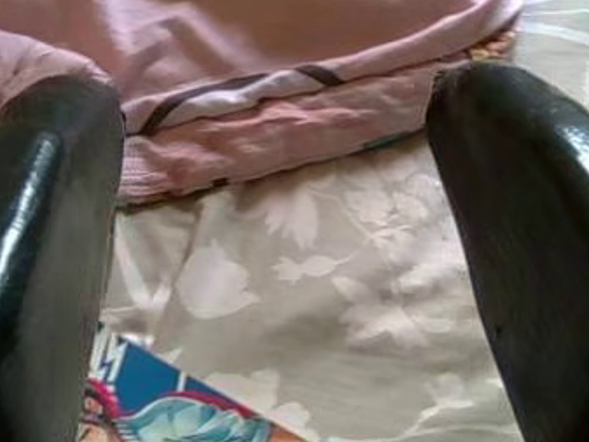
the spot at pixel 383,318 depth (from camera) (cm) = 41.3
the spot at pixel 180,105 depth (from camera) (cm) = 45.7
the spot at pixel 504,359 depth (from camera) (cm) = 8.5
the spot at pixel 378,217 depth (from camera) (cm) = 45.6
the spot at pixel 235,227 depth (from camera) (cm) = 44.4
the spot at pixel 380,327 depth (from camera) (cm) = 40.9
